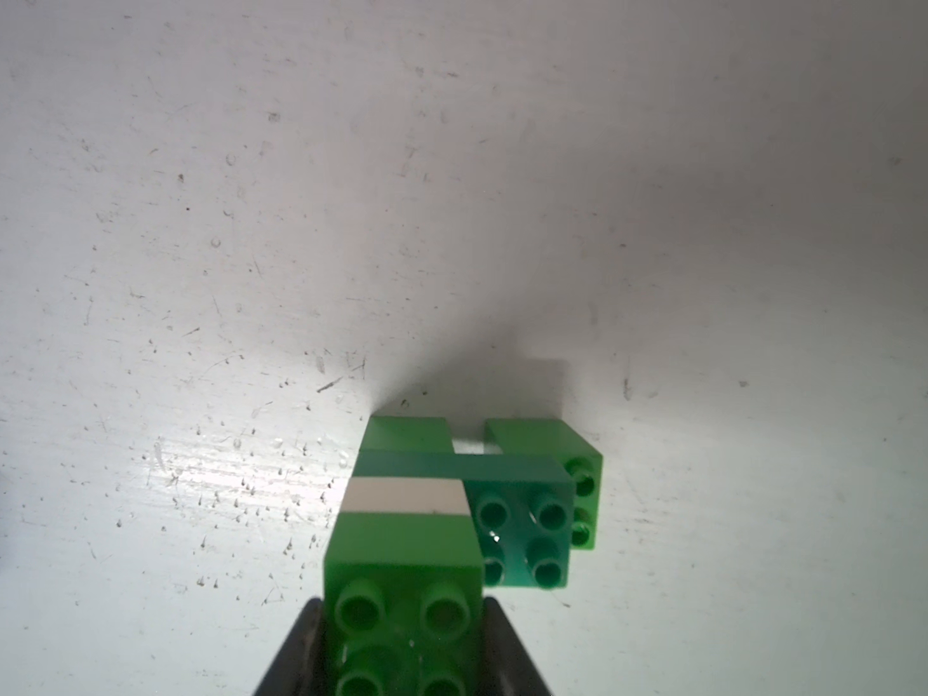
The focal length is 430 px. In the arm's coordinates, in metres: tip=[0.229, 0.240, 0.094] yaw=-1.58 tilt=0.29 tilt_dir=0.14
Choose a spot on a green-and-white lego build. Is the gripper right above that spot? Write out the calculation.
Green-and-white lego build: at (519, 520)
Spot straight below the gripper: (404, 620)
Gap right in the picture ≈ 0.032 m
Gap up in the picture ≈ 0.007 m
Picture right, in the arm's axes = (cos(yaw), sin(yaw)) = (cos(-1.58), sin(-1.58)) = (-0.009, -1.000)
Picture up, in the arm's axes = (-sin(yaw), cos(yaw)) = (1.000, -0.009)
Move = gap right × picture right + gap up × picture up = 0.032 × (-0.009, -1.000) + 0.007 × (1.000, -0.009) = (0.007, -0.032) m
New position = tip + move = (0.229, 0.240) + (0.007, -0.032) = (0.236, 0.208) m
Distance to move = √(0.007² + (-0.032)²) = 0.033 m
Lined up (within 0.02 m)? 0.033 ≥ 0.02, so no
